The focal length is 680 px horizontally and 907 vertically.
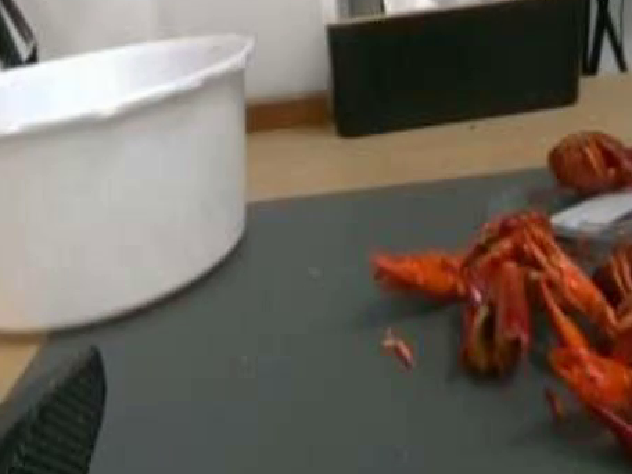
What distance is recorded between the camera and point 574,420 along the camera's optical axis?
250 mm

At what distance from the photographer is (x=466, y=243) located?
15.74 inches

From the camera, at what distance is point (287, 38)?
68.7cm

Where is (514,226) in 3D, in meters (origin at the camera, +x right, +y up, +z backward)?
(0.100, 0.003, -0.336)

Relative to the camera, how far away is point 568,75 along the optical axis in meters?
0.62

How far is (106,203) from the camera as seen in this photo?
0.35 m

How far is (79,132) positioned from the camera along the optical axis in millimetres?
329

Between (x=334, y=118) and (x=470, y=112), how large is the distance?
4.94 inches

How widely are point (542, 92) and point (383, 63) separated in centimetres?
15.1

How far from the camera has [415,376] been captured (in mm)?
292

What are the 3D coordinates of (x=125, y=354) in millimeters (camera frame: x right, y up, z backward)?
(-98, -46, -345)

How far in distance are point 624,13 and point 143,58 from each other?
2.58m

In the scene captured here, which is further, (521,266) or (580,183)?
(580,183)

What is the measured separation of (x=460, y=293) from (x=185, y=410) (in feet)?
0.46

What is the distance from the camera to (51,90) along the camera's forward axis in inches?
17.87

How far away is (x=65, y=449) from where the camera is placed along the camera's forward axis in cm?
10.3

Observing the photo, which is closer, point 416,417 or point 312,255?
point 416,417

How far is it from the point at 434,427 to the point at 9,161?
0.22m

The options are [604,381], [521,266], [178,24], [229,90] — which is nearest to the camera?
[604,381]

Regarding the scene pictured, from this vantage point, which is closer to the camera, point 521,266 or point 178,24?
point 521,266

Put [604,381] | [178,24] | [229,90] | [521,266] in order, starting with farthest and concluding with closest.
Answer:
1. [178,24]
2. [229,90]
3. [521,266]
4. [604,381]

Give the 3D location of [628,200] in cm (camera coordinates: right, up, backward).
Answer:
(18.9, 1.6, -40.1)

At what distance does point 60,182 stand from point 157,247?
5.9cm
